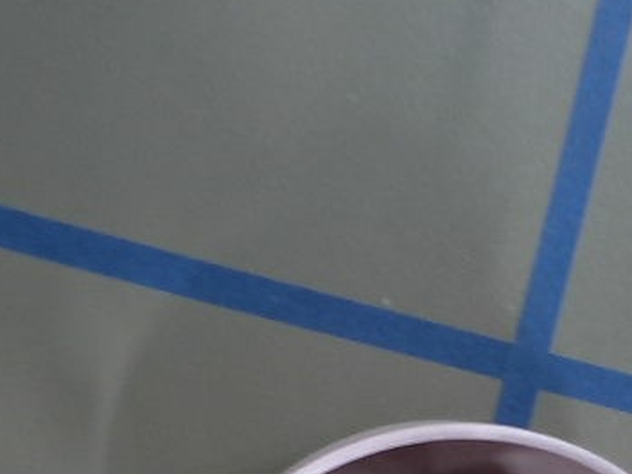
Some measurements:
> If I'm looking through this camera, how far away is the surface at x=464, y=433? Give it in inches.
6.7 inches.
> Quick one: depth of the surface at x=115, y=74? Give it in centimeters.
20.9 centimeters.
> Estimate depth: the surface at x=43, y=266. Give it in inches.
8.2 inches.
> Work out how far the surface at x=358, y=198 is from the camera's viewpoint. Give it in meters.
0.212 meters.
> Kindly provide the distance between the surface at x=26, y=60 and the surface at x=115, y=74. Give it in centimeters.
2.2 centimeters.
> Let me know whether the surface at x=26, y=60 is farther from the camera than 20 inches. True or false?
False.
